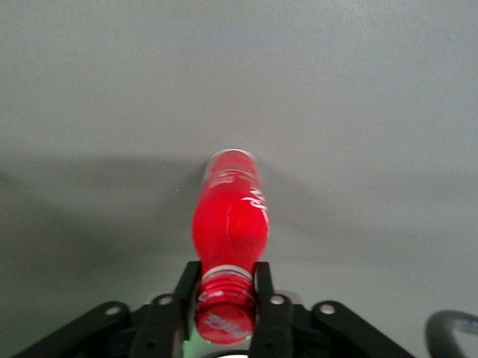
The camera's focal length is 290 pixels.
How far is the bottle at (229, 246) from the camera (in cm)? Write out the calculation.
Actual size: about 3.9 cm
Opposite edges: (194, 246), (265, 246)
Size in the image = 265 - 194 = 71 px
Distance = focal length * actual size / size in the image = 290 * 3.9 / 71 = 15.9 cm
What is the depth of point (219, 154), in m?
0.266
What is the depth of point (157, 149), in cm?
27.9
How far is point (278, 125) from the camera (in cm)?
27.3
